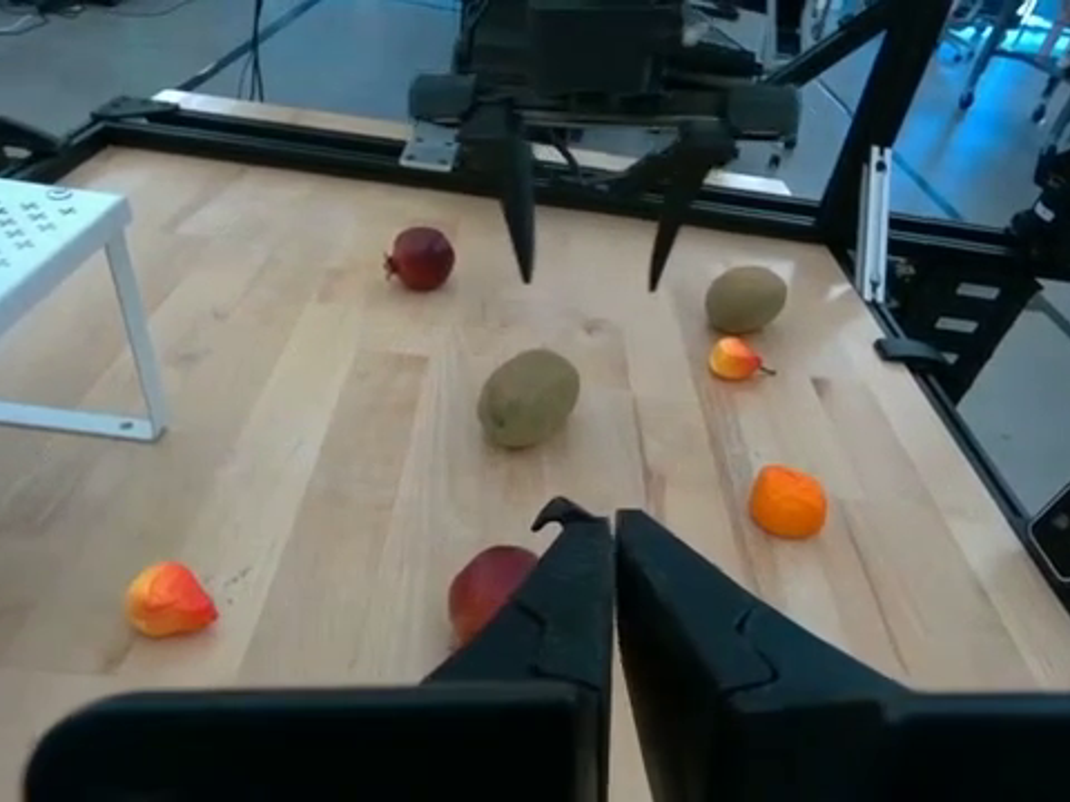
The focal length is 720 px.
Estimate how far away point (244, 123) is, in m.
0.72
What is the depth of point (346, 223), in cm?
63.0
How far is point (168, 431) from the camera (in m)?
0.40
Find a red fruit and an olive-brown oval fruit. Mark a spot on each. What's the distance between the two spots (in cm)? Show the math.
Red fruit: at (424, 255), depth ≈ 54.2 cm
Olive-brown oval fruit: at (745, 299), depth ≈ 55.7 cm
Offset in the image plane ≈ 24.7 cm
Depth offset = 55.7 − 54.2 = 1.5 cm
Distance = √(offset in the image plane² + depth offset²) = √(24.7² + 1.5²) = 24.7 cm
